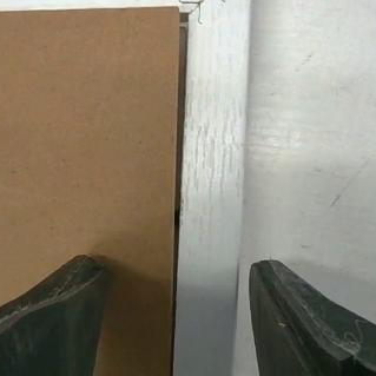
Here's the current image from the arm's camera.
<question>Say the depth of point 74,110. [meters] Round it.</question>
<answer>0.16 meters</answer>
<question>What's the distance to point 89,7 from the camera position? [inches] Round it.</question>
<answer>6 inches</answer>
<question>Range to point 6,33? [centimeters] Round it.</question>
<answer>16 centimeters</answer>
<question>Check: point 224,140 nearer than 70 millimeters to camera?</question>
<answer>no</answer>
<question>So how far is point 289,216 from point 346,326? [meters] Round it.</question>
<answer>0.07 meters</answer>
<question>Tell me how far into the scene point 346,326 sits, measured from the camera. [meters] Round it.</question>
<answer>0.09 meters</answer>
